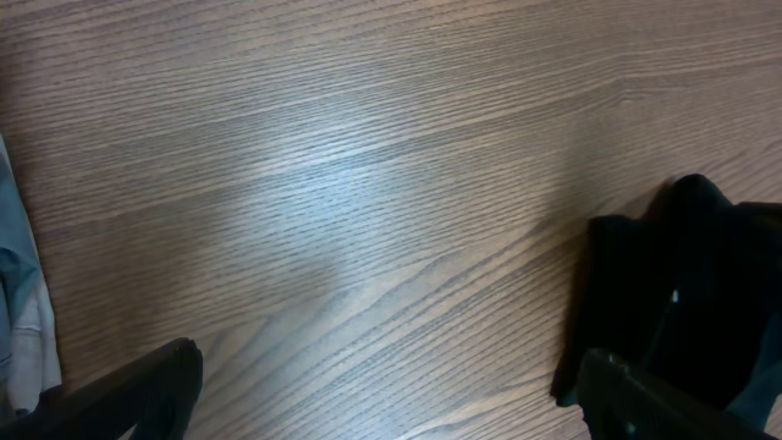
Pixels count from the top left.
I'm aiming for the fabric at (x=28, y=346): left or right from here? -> left
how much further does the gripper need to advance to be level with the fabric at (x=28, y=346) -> 80 millimeters
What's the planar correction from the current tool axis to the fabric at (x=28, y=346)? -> left by 184 millimeters / down by 73 millimeters
